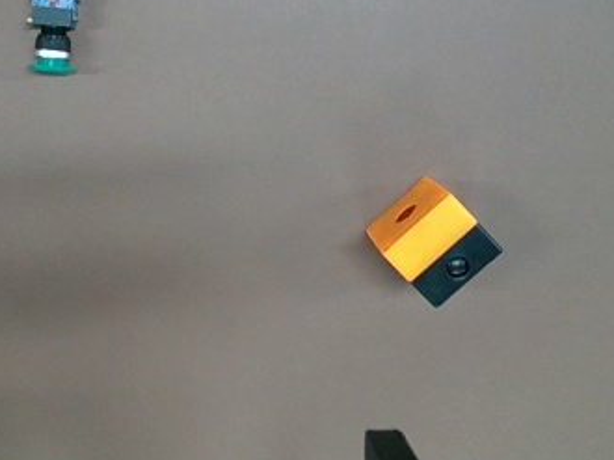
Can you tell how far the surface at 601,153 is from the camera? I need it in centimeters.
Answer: 65.9 centimeters
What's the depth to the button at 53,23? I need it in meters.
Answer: 0.556 meters
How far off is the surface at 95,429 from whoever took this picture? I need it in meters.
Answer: 0.680 meters
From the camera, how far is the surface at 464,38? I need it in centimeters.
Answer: 62.0 centimeters
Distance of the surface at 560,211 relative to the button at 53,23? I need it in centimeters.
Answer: 46.6 centimeters
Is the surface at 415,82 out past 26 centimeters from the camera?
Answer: Yes
